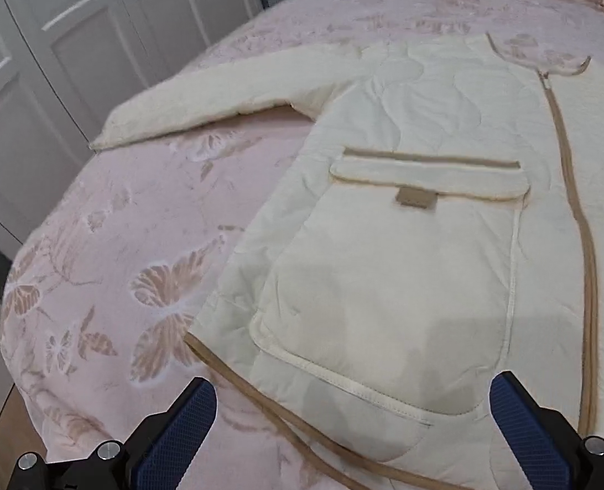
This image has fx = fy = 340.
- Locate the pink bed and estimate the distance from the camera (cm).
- x=118, y=272, 29.8cm
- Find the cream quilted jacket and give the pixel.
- x=434, y=227
